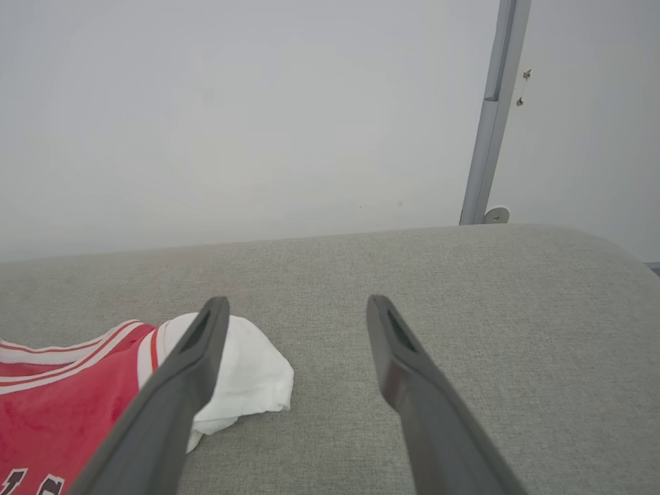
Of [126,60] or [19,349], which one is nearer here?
[19,349]

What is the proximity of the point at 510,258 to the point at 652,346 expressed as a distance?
0.13m

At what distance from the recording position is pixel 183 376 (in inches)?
3.04

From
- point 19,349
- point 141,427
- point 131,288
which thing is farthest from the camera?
point 131,288

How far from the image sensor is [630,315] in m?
0.31

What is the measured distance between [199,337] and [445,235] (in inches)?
14.58

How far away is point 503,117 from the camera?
55.6 cm

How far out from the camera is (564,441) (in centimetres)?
22.4

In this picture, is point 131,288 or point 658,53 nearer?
point 131,288

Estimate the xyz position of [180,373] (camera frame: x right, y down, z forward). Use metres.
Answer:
(-0.036, 0.030, 0.078)

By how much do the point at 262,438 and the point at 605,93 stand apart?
0.68 metres

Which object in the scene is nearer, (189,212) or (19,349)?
(19,349)

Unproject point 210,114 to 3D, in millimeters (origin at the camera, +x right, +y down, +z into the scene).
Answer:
(-167, -188, 462)

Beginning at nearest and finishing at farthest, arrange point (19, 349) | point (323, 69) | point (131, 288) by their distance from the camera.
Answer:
point (19, 349) < point (131, 288) < point (323, 69)

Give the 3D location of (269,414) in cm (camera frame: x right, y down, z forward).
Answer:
(-4.2, 11.7, 23.5)

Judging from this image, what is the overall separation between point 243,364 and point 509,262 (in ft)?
0.95

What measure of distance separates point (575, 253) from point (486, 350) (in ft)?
0.62

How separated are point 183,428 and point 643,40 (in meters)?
0.74

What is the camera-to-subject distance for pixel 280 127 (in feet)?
1.59

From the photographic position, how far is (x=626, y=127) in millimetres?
592

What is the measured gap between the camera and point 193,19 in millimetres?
395

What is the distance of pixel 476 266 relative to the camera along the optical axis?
1.191 feet

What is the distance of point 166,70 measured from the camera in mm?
423
